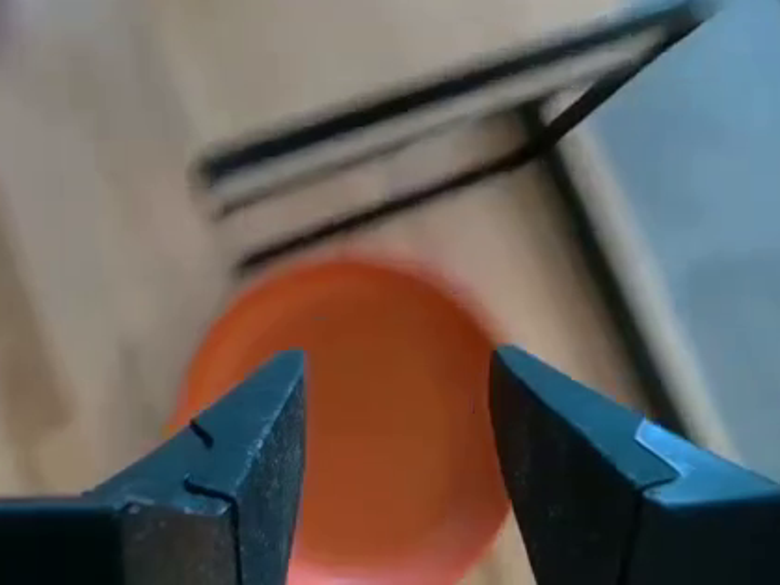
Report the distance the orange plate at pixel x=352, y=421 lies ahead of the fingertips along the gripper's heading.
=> The orange plate at pixel x=352, y=421: 209 millimetres.
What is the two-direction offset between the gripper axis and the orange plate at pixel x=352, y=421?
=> You'd move 6 millimetres left and 155 millimetres down.
